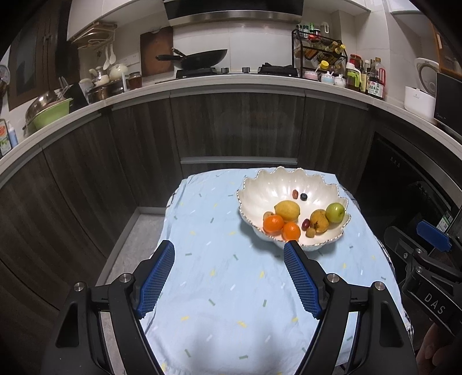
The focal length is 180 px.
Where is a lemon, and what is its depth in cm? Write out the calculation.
Position in the image: (286, 211)
Endpoints: (274, 210), (300, 211)
Apparent size = sqrt((300 - 274)^2 + (211 - 210)^2) = 26 px
Physical size ≈ 6.1 cm
Distance from the camera = focal length * physical size / apparent size = 180 * 6.1 / 26 = 42.2 cm
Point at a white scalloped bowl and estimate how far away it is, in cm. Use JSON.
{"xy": [260, 193], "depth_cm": 48.2}
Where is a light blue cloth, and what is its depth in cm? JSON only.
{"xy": [219, 277], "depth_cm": 31.6}
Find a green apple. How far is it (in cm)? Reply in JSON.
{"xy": [335, 212], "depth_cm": 34.9}
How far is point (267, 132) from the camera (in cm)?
73.9
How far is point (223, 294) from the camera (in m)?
0.29
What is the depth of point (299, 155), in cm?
79.1
